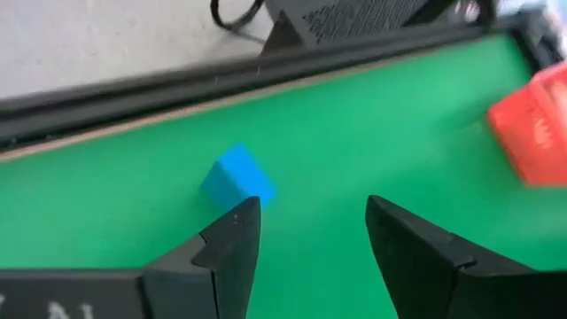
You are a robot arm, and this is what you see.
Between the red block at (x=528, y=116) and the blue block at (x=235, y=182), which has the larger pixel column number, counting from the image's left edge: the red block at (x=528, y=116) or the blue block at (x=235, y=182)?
the red block

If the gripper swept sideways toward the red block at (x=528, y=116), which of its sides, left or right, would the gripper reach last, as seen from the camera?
right

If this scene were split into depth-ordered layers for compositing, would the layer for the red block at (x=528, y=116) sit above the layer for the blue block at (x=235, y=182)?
no

